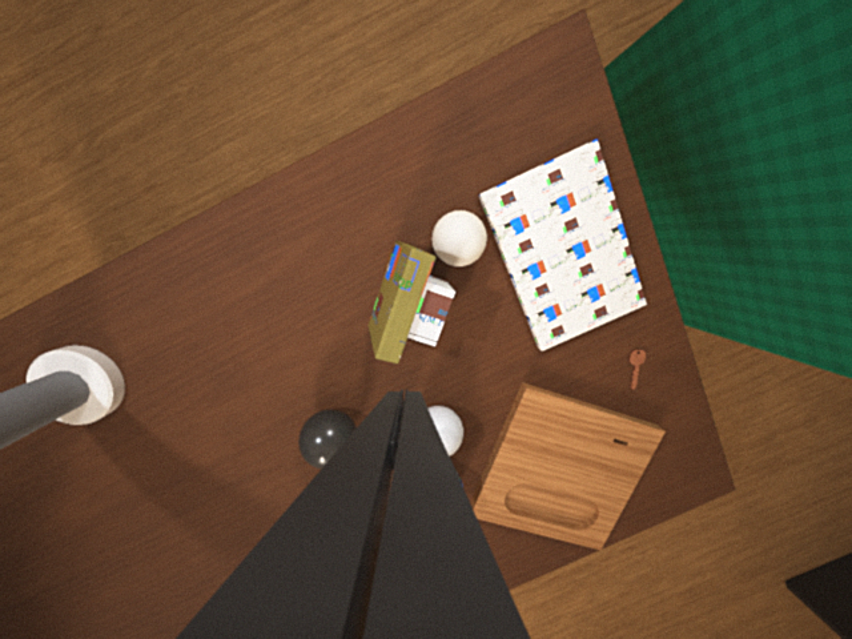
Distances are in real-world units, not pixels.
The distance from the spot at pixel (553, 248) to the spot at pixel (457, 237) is 12.4 cm.
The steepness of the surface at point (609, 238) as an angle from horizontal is 0 deg.
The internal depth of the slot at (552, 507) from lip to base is 0.8 cm.
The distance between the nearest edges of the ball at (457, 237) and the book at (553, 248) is 1.7 cm.
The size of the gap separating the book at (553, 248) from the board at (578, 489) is 4.8 cm.
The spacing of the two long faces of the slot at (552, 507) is 4.9 cm.
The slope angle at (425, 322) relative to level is 0 deg.
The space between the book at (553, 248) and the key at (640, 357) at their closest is 5.5 cm.
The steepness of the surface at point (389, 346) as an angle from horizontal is 10 deg.
